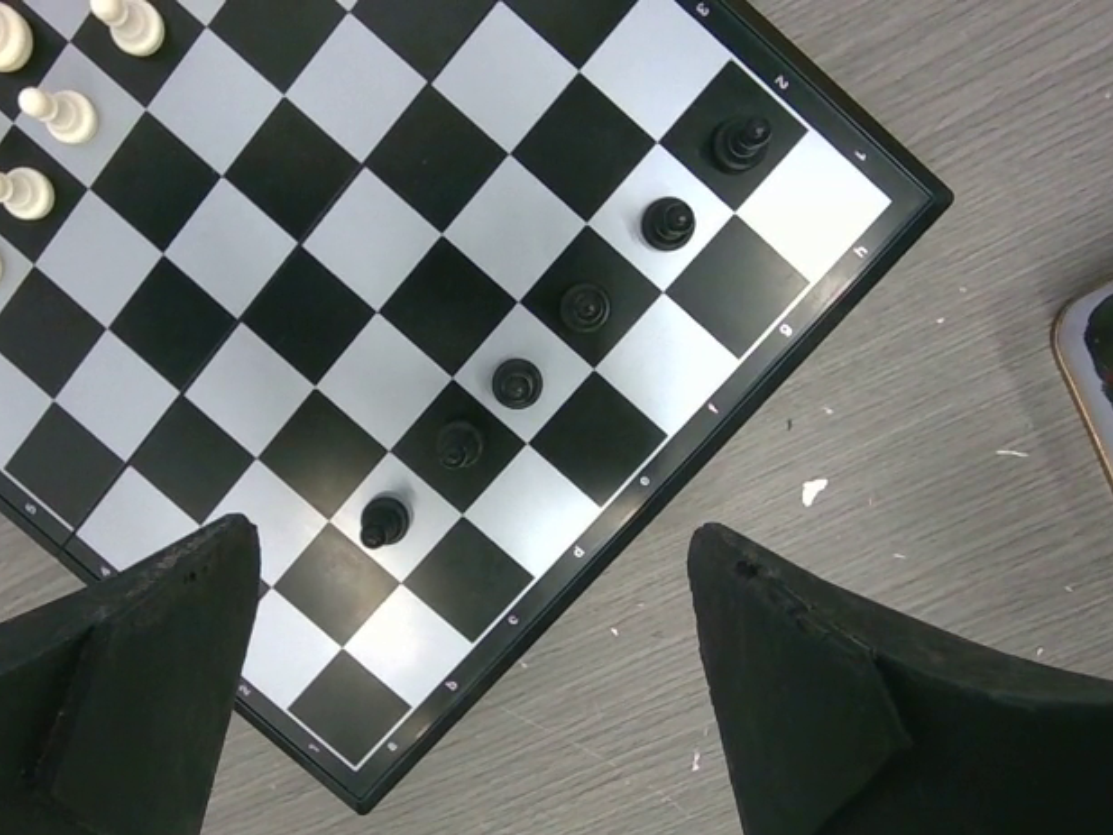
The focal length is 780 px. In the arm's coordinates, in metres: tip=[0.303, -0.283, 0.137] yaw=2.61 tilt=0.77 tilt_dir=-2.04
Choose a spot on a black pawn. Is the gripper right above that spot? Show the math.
Black pawn: at (668, 215)
Where the gripper would land: (496, 460)
Offset right in the picture ≈ 0.052 m
Offset up in the picture ≈ 0.075 m
Picture right, in the arm's axes = (cos(yaw), sin(yaw)) = (cos(2.61), sin(2.61)) = (-0.862, 0.507)
Picture up, in the arm's axes = (-sin(yaw), cos(yaw)) = (-0.507, -0.862)
Move = offset right · picture right + offset up · picture up = 0.052 · (-0.862, 0.507) + 0.075 · (-0.507, -0.862) = (-0.083, -0.038) m
Target = tip + move = (0.303, -0.283) + (-0.083, -0.038) = (0.220, -0.321) m
Distance to move = √((-0.083)² + (-0.038)²) = 0.091 m
Lined up (within 0.02 m)? 0.091 ≥ 0.02, so no
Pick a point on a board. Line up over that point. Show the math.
Board: at (370, 166)
Where the gripper would land: (496, 460)
Offset right in the picture ≈ -0.038 m
Offset up in the picture ≈ 0.091 m
Picture right, in the arm's axes = (cos(yaw), sin(yaw)) = (cos(2.61), sin(2.61)) = (-0.862, 0.507)
Picture up, in the arm's axes = (-sin(yaw), cos(yaw)) = (-0.507, -0.862)
Move = offset right · picture right + offset up · picture up = -0.038 · (-0.862, 0.507) + 0.091 · (-0.507, -0.862) = (-0.013, -0.098) m
Target = tip + move = (0.303, -0.283) + (-0.013, -0.098) = (0.290, -0.381) m
Distance to move = √((-0.013)² + (-0.098)²) = 0.099 m
Lined up before moving (within 0.02 m)? 0.099 ≥ 0.02, so no
